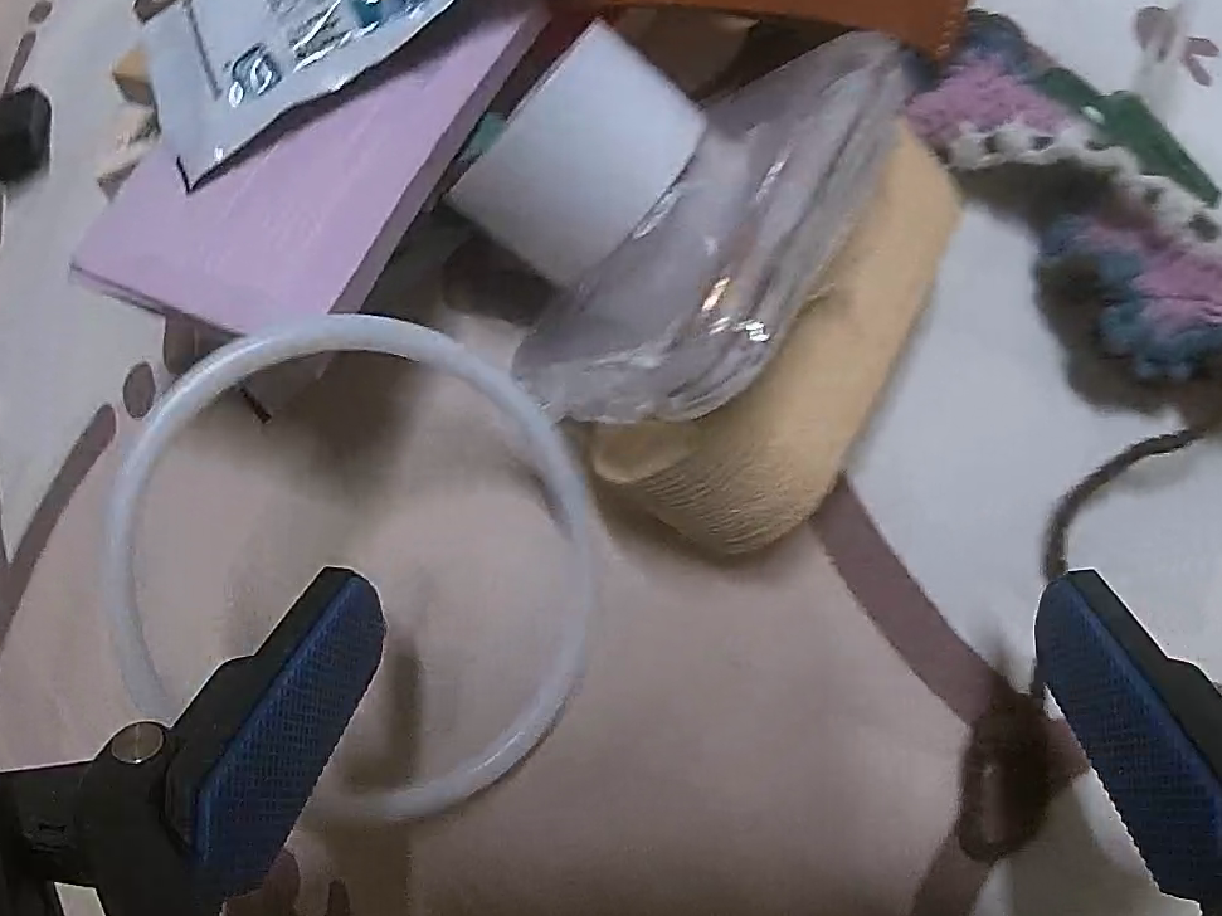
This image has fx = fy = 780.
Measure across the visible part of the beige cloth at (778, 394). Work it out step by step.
Physical span ≈ 7.7 cm
Edge pixels: (652, 522), (960, 213)
Apparent span = √((960 - 652)² + (522 - 213)²) = 436 px
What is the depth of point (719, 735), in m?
0.116
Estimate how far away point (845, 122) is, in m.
0.121
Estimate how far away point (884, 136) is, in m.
0.123
